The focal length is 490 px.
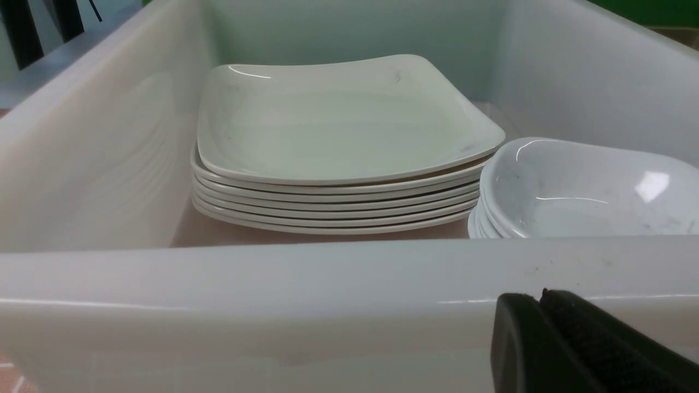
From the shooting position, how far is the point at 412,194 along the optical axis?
34.2 cm

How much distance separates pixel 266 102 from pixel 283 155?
0.104 m

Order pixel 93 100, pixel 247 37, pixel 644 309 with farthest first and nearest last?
pixel 247 37, pixel 93 100, pixel 644 309

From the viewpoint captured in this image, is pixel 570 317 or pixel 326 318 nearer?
pixel 570 317

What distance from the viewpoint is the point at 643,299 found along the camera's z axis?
136 millimetres

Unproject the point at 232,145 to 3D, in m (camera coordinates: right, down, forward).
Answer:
(-0.098, -0.047, 0.404)

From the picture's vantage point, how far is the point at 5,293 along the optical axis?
141 mm

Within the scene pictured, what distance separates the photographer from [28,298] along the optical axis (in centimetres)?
14.0

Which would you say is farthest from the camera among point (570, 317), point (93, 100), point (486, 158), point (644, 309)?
point (486, 158)

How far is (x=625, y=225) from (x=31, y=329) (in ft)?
0.919

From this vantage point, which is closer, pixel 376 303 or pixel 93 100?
pixel 376 303

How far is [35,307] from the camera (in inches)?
5.48

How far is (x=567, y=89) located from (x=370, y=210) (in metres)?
0.234

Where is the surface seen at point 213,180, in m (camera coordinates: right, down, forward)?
(-0.097, -0.016, 0.345)

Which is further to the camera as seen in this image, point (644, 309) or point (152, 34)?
point (152, 34)

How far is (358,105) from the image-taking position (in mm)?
476

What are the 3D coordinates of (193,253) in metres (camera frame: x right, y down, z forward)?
(-0.049, 0.016, 0.153)

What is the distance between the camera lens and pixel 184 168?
420 mm

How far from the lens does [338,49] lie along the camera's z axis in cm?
58.5

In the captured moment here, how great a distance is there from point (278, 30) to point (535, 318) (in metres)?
0.537

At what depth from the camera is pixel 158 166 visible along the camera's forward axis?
0.367 meters

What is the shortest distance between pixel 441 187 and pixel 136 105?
8.56 inches

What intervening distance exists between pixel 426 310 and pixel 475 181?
227mm
